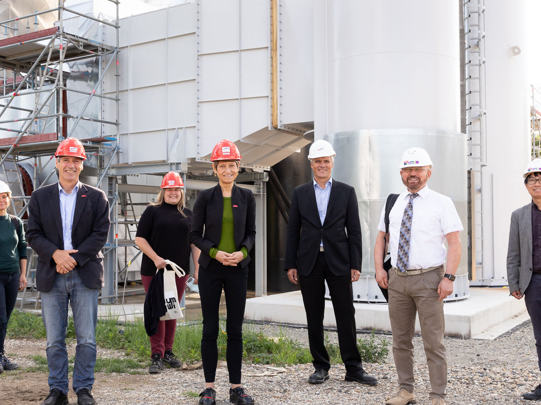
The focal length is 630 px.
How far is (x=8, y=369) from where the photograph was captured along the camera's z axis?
273 inches

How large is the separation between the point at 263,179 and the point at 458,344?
26.8 feet

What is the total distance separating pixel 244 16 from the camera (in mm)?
13094

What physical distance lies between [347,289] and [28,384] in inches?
128

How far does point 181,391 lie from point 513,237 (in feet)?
11.0

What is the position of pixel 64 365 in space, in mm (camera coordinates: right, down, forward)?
(-1707, 1357, 5300)

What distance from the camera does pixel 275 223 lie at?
691 inches

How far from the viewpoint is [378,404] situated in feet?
17.7

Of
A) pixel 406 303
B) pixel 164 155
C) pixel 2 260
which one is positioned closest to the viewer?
pixel 406 303

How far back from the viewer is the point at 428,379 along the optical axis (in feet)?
20.7

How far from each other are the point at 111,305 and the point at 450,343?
24.1ft

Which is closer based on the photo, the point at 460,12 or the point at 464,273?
the point at 464,273

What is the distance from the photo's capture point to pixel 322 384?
6103 mm

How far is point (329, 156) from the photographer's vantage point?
6064mm

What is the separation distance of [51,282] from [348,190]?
2.80m

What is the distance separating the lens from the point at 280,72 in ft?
42.1

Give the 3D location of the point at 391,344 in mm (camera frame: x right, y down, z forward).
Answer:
(1631, 1910, 8512)

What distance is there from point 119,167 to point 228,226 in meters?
9.35

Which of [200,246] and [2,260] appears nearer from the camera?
[200,246]

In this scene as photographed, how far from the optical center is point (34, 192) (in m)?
5.41

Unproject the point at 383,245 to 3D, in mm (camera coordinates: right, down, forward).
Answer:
(995, 380, 5592)

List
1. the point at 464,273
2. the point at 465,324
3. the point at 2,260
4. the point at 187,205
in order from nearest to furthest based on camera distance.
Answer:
the point at 2,260 < the point at 465,324 < the point at 464,273 < the point at 187,205

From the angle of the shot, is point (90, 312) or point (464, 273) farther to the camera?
point (464, 273)
